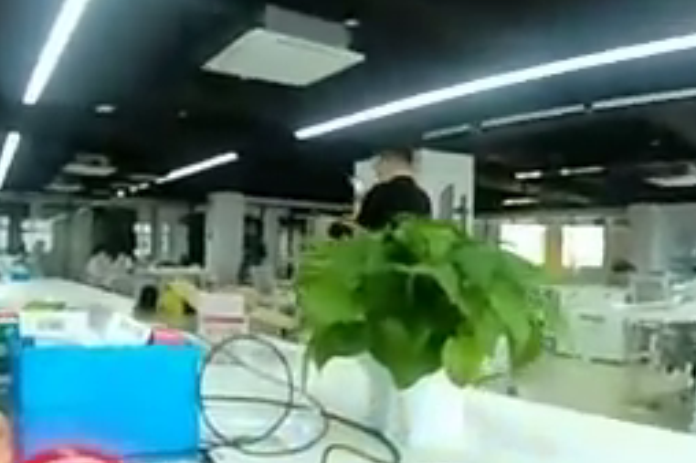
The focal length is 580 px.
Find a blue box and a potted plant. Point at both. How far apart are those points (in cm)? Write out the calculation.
Blue box: pixel (108, 395), depth: about 59.9 cm
Potted plant: pixel (423, 302), depth: about 68.6 cm
Difference in the image plane: about 37.0 cm
Depth difference = 68.6 - 59.9 = 8.7 cm
Distance = sqrt(difference in the image plane^2 + depth difference^2) = sqrt(37.0^2 + 8.7^2) = 38.0 cm
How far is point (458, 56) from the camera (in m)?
4.056
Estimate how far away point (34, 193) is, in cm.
578.8
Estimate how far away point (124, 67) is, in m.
4.497
